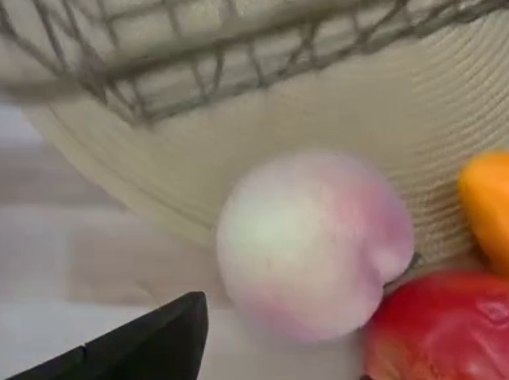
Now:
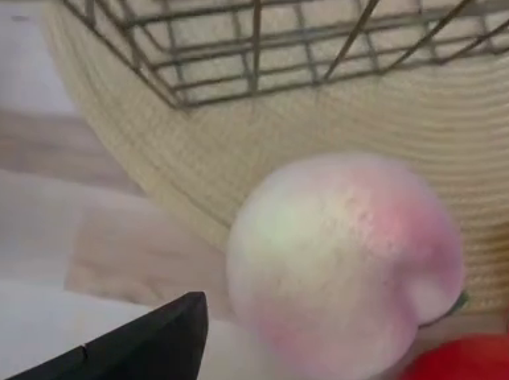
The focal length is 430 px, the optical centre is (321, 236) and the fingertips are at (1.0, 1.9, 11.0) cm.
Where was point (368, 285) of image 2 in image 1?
[340, 263]
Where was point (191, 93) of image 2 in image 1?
[149, 108]
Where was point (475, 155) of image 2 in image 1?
[412, 129]
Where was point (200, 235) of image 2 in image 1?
[184, 238]
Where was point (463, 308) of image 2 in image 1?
[417, 264]
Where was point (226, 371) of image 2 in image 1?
[227, 349]
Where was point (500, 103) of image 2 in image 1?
[428, 80]
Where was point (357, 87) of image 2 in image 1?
[300, 83]
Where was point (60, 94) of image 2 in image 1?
[21, 124]
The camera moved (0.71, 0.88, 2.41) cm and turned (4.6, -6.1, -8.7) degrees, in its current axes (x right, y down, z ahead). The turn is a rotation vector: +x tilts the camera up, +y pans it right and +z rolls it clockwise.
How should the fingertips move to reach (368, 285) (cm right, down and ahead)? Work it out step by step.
Match in image 1: (340, 263)
Lens distortion: small
Without the rotation = (340, 263) rotated by (-4.6, 6.1, 8.7) degrees = (379, 304)
Parallax in y = 304 − 285 = 19 px
Pixels from centre = 304 − 236 = 68 px
Depth = (focal length × move down − pixels from centre × move ahead) ÷ parallax = (430 × 0.88 − 68 × 2.41) ÷ 19 = (378.4 − 163.88) ÷ 19 = 214.52 ÷ 19 = 11.3 cm
Right of the camera = (x − centre x) × depth ÷ focal length = (368 − 321) × 11.3 ÷ 430 = 1.2 cm
Down from the camera = (y − centre y) × depth ÷ focal length = (285 − 236) × 11.3 ÷ 430 = 1.3 cm
From the fingertips = (right, down, depth) − fingertips = (1.2, 1.3, 11.3) − (1.0, 1.9, 11.0) = (0.2, -0.6, 0.3) cm
Is that point where the fingertips would close? maybe
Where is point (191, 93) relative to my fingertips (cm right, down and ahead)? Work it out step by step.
Match in image 1: (149, 108)
Lens distortion: small
Without the rotation = (149, 108) rotated by (-4.6, 6.1, 8.7) degrees = (220, 129)
Parallax in y = 129 − 93 = 36 px
Pixels from centre = 129 − 236 = -107 px
Depth = (focal length × move down − pixels from centre × move ahead) ÷ parallax = (430 × 0.88 − (-107) × 2.41) ÷ 36 = (378.4 − (-257.87)) ÷ 36 = 636.27 ÷ 36 = 17.7 cm
Right of the camera = (x − centre x) × depth ÷ focal length = (191 − 321) × 17.7 ÷ 430 = -5.4 cm
Down from the camera = (y − centre y) × depth ÷ focal length = (93 − 236) × 17.7 ÷ 430 = -5.9 cm
From the fingertips = (right, down, depth) − fingertips = (-5.4, -5.9, 17.7) − (1.0, 1.9, 11.0) = (-6.4, -7.8, 6.7) cm
Is that point where the fingertips would close? no
